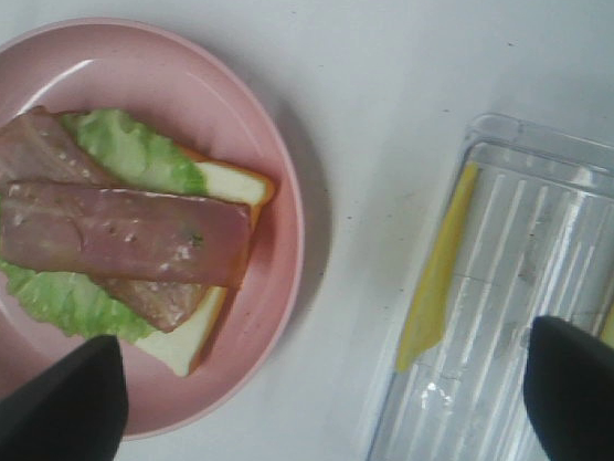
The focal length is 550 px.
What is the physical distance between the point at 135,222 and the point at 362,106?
0.420 feet

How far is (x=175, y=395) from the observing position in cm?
29.6

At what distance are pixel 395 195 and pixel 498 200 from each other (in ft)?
0.17

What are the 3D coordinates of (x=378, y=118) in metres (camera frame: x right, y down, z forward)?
(0.037, -0.058, 0.284)

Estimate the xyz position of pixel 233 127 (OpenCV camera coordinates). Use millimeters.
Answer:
(-38, -53, 286)

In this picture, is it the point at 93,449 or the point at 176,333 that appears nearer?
the point at 93,449

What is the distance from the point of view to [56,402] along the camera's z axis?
0.09m

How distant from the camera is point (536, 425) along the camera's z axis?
0.382 feet

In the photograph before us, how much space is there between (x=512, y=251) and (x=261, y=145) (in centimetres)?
13.9

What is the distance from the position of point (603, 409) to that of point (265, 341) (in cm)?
19.9

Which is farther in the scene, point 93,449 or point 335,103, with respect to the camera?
point 335,103

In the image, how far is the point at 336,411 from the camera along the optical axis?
0.986 feet

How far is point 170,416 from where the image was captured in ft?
0.93

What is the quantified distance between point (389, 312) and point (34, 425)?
0.22 meters

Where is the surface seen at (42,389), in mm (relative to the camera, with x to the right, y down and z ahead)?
(-44, 26, 94)

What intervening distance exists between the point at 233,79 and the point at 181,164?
48mm

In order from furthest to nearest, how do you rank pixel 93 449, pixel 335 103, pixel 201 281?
pixel 335 103, pixel 201 281, pixel 93 449

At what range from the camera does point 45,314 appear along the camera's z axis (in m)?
0.28

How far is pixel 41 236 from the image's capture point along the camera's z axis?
27.5cm

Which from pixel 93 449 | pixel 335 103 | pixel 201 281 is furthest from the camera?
pixel 335 103

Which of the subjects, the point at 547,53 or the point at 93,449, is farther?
the point at 547,53

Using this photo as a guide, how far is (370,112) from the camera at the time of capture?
285mm

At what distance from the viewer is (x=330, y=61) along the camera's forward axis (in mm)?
285
